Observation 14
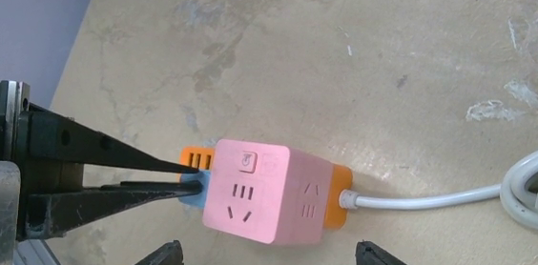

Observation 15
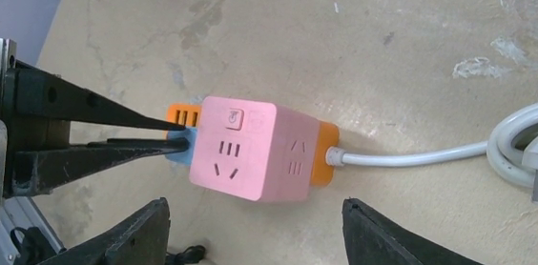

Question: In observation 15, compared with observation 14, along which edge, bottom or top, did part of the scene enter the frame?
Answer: bottom

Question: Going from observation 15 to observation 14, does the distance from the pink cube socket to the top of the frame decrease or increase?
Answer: increase

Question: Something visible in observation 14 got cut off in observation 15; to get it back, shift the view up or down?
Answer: up

